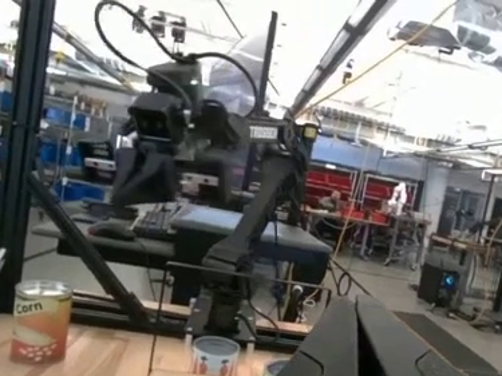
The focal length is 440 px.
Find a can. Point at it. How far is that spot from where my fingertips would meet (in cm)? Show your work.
Where the fingertips would meet: at (347, 318), depth ≈ 10.9 cm
Can: at (44, 296), depth ≈ 56.4 cm
Forward = object depth − fingertip depth = 56.4 − 10.9 = 45.5 cm
Right of the fingertips ≈ -35.0 cm
Down from the fingertips ≈ 5.0 cm
Total distance = √(forward² + right² + down²) = √(45.5² + (-35.0)² + 5.0²) = 57.6 cm
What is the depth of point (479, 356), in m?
3.548
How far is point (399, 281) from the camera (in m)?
5.353
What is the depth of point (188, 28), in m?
4.806
